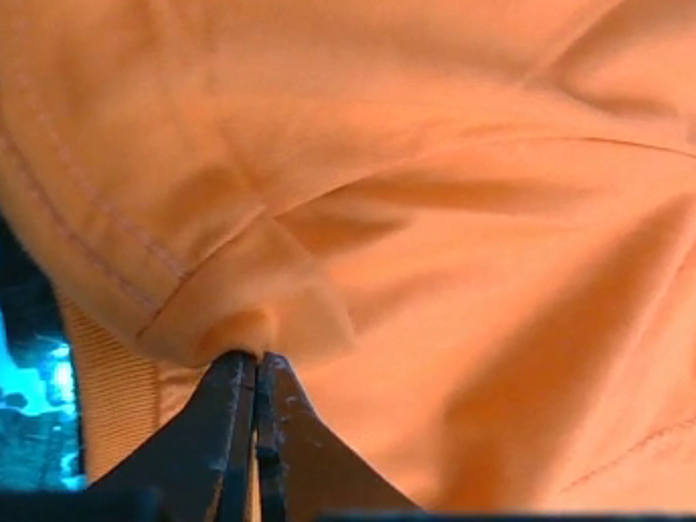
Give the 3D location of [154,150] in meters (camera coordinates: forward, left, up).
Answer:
(0.138, 0.034, 0.020)

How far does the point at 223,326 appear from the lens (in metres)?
0.149

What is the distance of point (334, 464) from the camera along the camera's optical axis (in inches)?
3.57

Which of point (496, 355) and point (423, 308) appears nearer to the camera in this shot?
point (423, 308)

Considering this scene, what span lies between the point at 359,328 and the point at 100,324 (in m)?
0.057

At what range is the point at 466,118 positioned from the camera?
170 millimetres

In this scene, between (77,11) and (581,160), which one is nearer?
(77,11)

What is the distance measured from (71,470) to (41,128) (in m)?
0.072

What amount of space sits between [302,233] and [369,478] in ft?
0.257

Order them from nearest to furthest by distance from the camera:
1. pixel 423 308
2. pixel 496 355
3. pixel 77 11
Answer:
pixel 77 11 → pixel 423 308 → pixel 496 355

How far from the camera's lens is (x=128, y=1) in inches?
5.03

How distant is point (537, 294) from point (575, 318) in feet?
0.047

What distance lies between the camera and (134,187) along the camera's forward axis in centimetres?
13.8

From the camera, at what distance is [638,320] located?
0.216m

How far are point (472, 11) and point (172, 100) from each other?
6.6 cm

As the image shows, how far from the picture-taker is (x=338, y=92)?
0.500 ft

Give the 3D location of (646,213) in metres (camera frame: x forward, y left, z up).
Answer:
(0.210, -0.076, 0.012)

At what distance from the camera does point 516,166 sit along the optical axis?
0.598 feet

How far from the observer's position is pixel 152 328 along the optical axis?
147mm

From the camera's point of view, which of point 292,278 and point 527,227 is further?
point 527,227

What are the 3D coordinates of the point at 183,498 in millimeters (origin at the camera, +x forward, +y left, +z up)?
(78, 17, -24)

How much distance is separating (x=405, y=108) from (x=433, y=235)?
1.18 inches

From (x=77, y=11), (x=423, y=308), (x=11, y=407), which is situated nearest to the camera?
(x=77, y=11)
